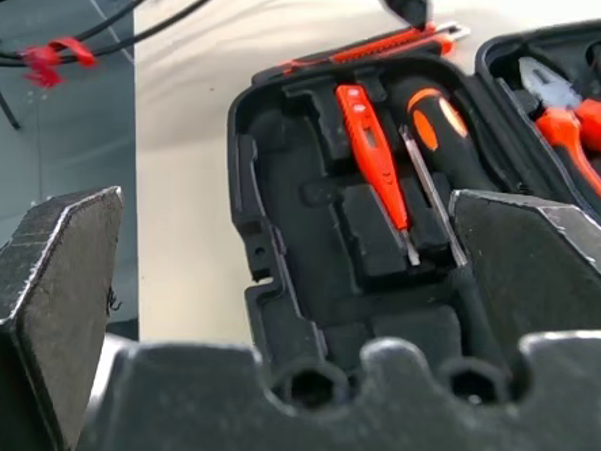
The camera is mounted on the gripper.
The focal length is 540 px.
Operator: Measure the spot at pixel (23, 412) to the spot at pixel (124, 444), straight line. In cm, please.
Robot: About 2.7 centimeters
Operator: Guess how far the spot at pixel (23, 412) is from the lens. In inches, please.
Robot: About 2.5 inches
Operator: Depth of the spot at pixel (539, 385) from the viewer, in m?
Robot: About 0.051 meters
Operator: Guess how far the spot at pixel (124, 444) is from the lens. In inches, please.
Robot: About 1.7 inches
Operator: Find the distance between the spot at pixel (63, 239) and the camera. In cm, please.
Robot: About 7.0 centimeters
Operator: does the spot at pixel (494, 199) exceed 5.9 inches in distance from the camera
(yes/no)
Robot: No
